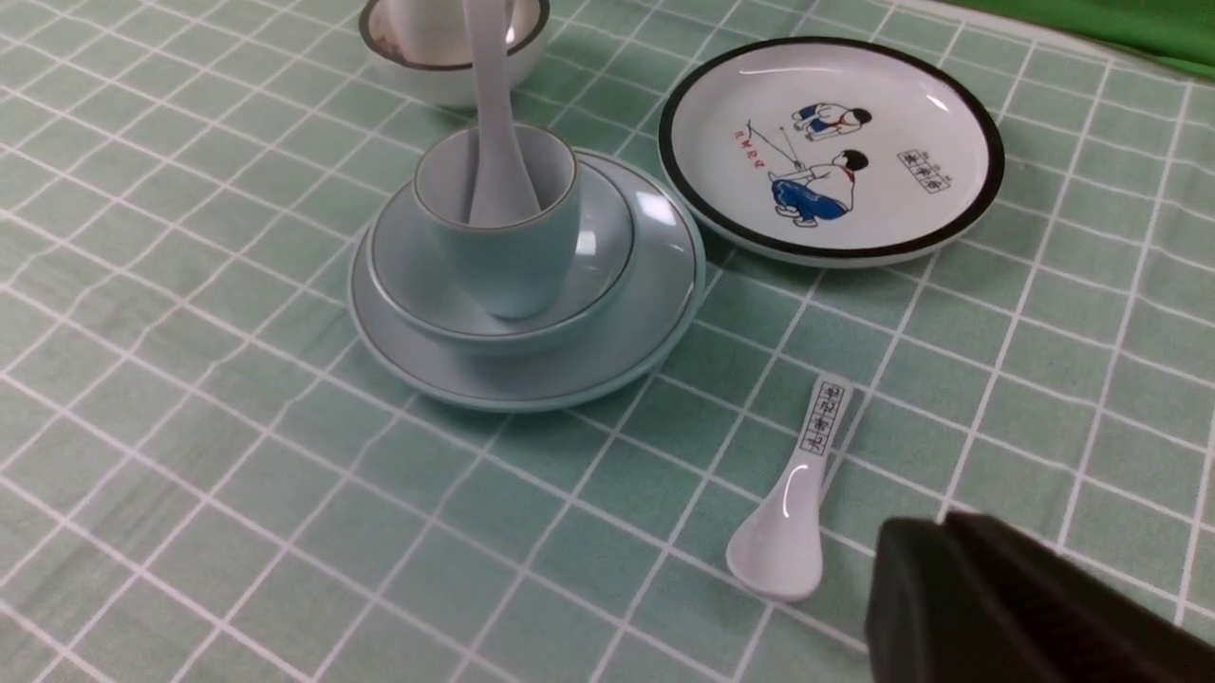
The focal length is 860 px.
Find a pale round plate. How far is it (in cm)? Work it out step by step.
Position in the image: (832, 148)
Edge pixels: (659, 147), (1004, 157)
Apparent size = √((1004 − 659)² + (157 − 147)²) = 345 px
Real size ≈ 19.1 cm
Depth = focal length × real size / apparent size = 860 × 19.1 / 345 = 47.6 cm
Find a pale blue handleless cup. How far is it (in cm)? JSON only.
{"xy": [508, 259], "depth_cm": 38.0}
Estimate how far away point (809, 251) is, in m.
0.442
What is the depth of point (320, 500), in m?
0.387
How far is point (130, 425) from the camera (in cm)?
41.4
